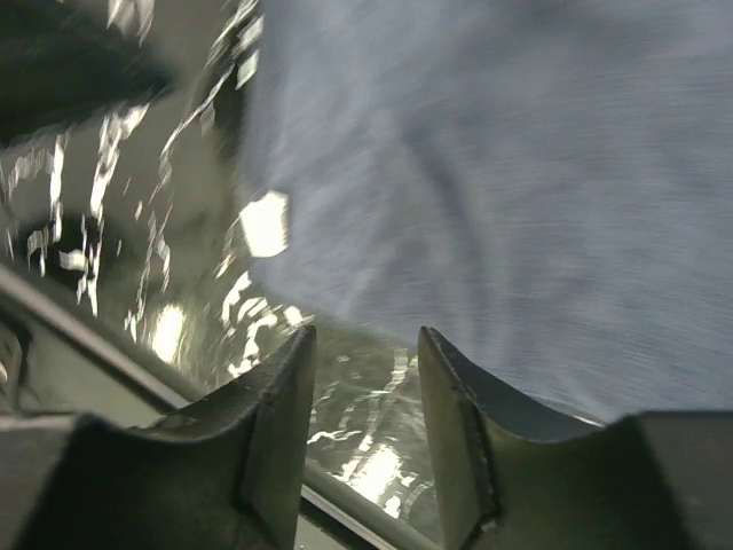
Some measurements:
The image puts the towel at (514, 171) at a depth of 18.8 cm.
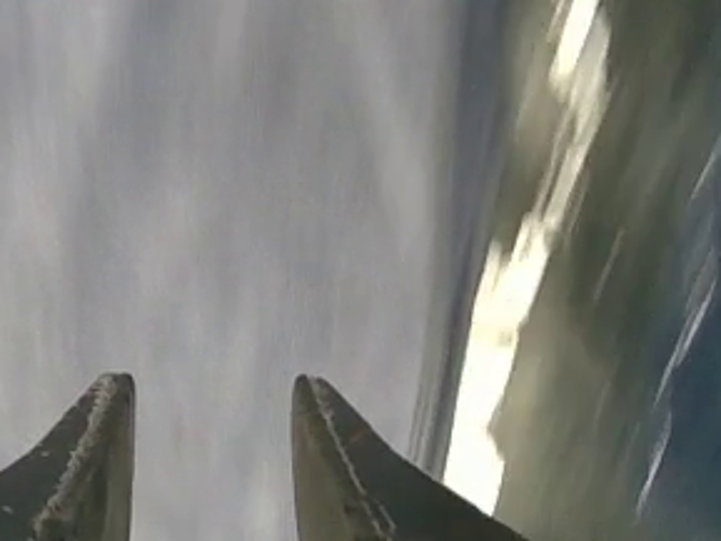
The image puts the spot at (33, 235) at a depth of 27.8 cm.
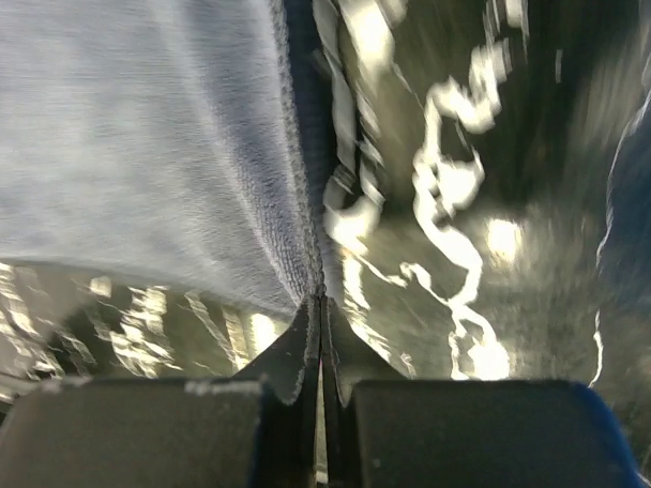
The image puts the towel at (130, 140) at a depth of 20.2 cm.
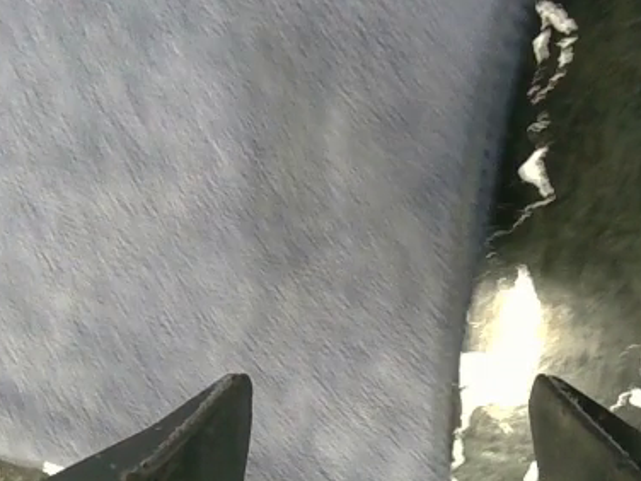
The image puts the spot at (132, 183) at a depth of 20.3 cm.
